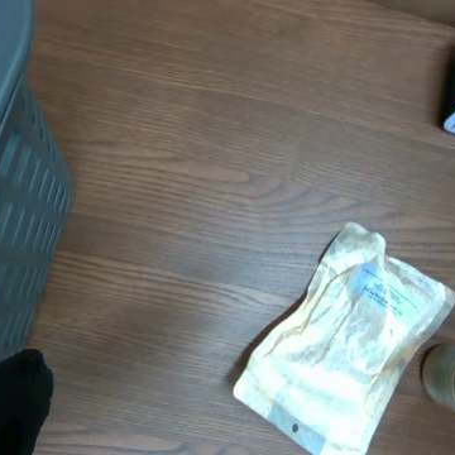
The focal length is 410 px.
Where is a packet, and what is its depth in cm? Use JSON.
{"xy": [326, 365], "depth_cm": 41.4}
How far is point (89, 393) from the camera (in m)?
0.403
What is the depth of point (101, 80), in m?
0.448
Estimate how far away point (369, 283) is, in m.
0.430
